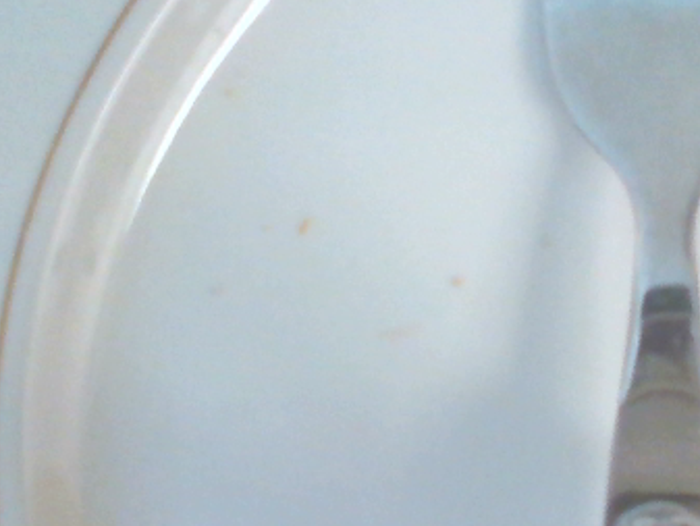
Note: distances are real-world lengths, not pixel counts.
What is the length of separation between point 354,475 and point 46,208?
4.5 cm

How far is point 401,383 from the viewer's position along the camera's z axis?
142mm

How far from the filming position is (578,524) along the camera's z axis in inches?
5.77

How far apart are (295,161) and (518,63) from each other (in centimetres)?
2.6

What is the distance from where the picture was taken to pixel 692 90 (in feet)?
0.442

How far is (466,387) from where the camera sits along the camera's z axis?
0.468 ft

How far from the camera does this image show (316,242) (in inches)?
5.43

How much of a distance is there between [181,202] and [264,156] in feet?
0.033

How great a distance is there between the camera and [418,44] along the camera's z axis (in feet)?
0.447

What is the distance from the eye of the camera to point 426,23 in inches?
5.36

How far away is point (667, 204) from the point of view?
13.6 cm

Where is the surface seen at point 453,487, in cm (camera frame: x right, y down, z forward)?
(1.2, 2.6, 14.4)

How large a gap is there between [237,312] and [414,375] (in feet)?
0.069

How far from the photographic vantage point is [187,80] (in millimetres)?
134

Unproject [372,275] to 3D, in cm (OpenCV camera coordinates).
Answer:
(0.3, 0.1, 13.9)

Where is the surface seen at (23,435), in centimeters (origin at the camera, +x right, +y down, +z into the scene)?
(-3.5, 1.9, 13.6)
